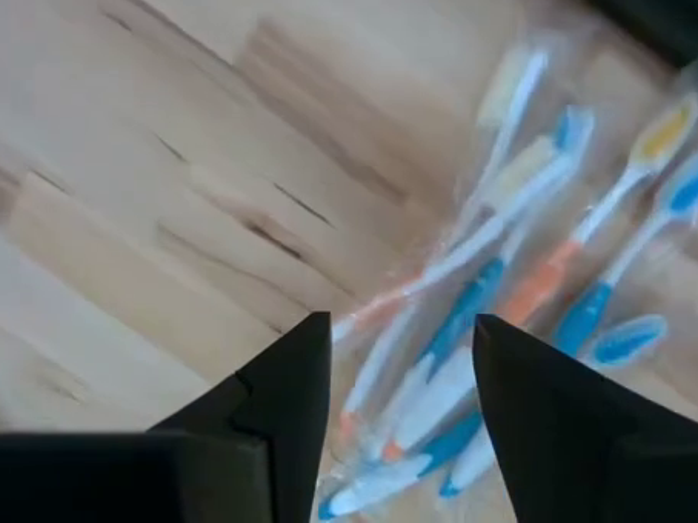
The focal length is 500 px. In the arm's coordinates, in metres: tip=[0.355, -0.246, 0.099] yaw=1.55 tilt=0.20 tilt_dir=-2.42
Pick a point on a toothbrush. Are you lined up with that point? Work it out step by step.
Toothbrush: at (688, 193)
Where the gripper would land: (415, 240)
Offset right in the image ≈ 0.101 m
Offset up in the image ≈ 0.022 m
Image right, in the arm's axes = (cos(yaw), sin(yaw)) = (cos(1.55), sin(1.55)) = (0.021, 1.000)
Image up, in the arm's axes = (-sin(yaw), cos(yaw)) = (-1.000, 0.021)
Move = offset right × image right + offset up × image up = 0.101 × (0.021, 1.000) + 0.022 × (-1.000, 0.021) = (-0.020, 0.101) m
Target = tip + move = (0.355, -0.246) + (-0.020, 0.101) = (0.335, -0.145) m
Distance to move = √((-0.020)² + 0.101²) = 0.103 m
Lined up (within 0.02 m)? 0.103 ≥ 0.02, so no
